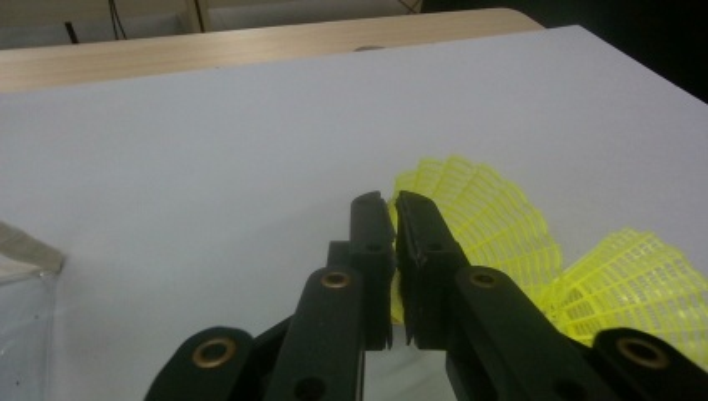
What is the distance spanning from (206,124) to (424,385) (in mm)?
205

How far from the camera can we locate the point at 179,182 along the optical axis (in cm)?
21.0

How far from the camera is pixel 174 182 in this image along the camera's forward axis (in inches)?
8.26

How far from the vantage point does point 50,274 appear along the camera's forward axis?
0.549ft

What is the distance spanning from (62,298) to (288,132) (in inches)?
5.93

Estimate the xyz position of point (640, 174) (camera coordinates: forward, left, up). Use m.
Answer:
(0.256, -0.204, 0.019)

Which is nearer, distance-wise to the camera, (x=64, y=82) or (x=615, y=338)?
(x=615, y=338)

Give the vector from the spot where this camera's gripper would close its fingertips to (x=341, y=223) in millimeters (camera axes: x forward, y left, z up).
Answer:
(90, 17, -5)

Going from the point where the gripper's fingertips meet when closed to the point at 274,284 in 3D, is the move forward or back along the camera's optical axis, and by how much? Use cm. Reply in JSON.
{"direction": "forward", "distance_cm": 6.2}

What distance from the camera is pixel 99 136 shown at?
22.7 cm

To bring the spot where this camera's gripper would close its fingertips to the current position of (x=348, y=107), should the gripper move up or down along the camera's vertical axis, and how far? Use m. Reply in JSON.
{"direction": "up", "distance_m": 0.077}

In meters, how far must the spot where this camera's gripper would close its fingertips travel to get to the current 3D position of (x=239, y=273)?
0.097

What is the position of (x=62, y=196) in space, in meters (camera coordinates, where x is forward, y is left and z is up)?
(0.196, 0.159, 0.002)

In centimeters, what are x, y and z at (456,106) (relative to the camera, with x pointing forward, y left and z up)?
(28.5, -8.0, 7.5)

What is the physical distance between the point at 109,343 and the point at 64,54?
11.59 inches

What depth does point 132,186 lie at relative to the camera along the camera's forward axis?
205 mm

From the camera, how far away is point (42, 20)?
977mm

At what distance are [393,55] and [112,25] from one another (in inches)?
49.69

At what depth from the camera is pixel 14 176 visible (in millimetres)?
201

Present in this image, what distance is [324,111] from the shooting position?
265 mm

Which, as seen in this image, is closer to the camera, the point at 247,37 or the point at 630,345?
the point at 630,345

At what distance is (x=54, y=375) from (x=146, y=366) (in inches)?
1.31

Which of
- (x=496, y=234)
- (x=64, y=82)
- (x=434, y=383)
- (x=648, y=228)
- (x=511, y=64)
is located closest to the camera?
(x=434, y=383)

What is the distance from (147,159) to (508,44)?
1.119 ft

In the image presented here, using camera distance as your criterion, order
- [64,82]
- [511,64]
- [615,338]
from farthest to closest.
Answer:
1. [511,64]
2. [64,82]
3. [615,338]

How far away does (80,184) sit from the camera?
0.202 meters

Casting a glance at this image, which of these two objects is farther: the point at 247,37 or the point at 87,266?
the point at 247,37
